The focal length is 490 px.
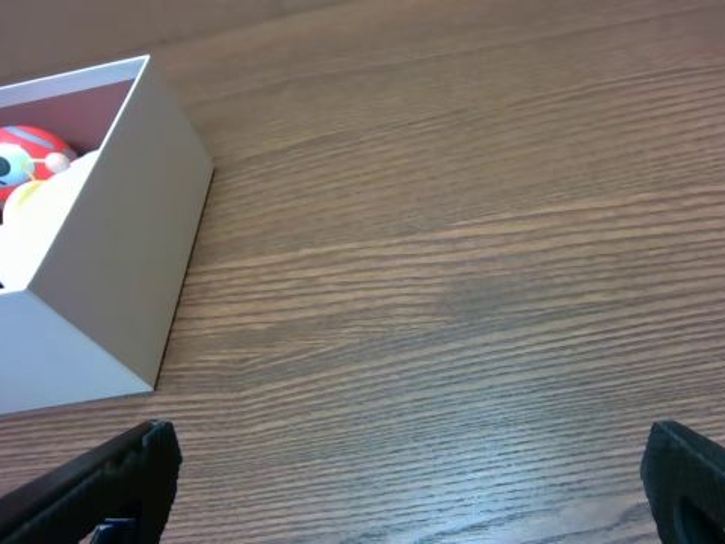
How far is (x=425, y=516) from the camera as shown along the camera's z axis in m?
0.197

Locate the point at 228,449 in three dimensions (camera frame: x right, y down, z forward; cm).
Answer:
(-6.2, 8.4, 23.7)

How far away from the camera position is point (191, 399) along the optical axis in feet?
0.851

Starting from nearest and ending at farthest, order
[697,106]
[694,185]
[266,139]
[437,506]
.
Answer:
[437,506] < [694,185] < [697,106] < [266,139]

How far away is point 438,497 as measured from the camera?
0.199 metres

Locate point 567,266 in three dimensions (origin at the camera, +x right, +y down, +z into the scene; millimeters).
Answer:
(110, -3, 255)

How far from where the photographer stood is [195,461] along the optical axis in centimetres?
23.7

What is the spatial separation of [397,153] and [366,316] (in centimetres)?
14.0

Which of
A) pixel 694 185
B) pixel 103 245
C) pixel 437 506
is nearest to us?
pixel 437 506

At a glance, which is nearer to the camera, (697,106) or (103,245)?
(103,245)

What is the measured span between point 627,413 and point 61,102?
388 millimetres

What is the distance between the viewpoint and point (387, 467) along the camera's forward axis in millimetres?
213

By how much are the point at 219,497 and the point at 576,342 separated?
17.8 centimetres

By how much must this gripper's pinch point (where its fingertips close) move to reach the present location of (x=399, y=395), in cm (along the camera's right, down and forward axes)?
(1.0, 2.4, 13.8)

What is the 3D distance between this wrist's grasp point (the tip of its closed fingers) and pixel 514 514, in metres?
0.123

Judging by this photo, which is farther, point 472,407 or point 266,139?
point 266,139

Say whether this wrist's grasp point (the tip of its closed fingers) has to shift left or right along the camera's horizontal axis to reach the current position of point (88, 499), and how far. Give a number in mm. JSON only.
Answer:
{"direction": "left", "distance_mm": 48}

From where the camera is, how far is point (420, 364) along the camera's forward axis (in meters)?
0.240

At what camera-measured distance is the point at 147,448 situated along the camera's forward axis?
90 mm

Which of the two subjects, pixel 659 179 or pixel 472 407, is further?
pixel 659 179

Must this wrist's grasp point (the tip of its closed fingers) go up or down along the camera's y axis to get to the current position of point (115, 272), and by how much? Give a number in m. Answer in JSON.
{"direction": "up", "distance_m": 0.034}

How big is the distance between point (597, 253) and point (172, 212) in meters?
0.253

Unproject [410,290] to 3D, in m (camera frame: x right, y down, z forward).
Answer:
(0.027, 0.010, 0.271)

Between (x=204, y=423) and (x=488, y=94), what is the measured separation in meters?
0.303

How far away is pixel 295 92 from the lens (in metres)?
0.440

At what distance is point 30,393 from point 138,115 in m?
0.159

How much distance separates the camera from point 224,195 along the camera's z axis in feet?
1.199
